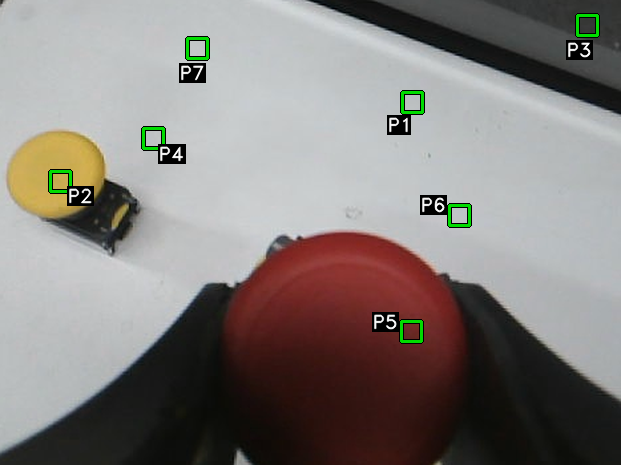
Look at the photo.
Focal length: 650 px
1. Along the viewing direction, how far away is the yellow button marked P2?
10.7 inches from the camera.
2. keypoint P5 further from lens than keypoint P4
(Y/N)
N
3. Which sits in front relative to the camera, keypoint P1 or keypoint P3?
Keypoint P3 is the nearer one.
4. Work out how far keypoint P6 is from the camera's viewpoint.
About 14.1 inches.
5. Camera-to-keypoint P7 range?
Roughly 14.9 inches.
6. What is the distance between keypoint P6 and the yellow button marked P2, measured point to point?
Straight line: 8.0 inches.
